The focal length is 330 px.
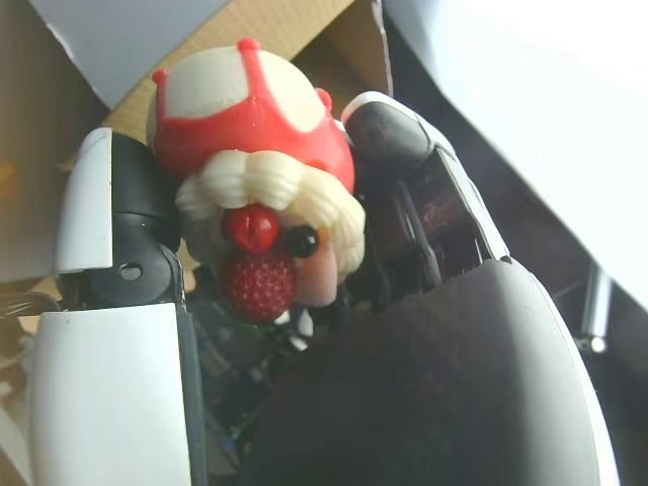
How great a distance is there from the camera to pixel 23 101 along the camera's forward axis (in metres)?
0.250

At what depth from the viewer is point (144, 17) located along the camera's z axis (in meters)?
0.163

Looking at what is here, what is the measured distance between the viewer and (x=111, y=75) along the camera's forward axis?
0.168 metres

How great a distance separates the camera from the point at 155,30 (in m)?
0.162

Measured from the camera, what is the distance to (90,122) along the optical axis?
1.005 ft

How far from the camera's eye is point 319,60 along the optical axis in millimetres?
336

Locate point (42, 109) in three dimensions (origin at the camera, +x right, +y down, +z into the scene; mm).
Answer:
(-249, -122, 265)

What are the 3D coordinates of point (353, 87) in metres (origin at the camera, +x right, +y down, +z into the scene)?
(0.007, -0.169, 0.330)

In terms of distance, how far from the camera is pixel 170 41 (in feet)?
0.527

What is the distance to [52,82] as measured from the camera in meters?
0.253

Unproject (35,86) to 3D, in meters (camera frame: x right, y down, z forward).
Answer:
(-0.238, -0.132, 0.247)

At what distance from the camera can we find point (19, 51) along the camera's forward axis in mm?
220
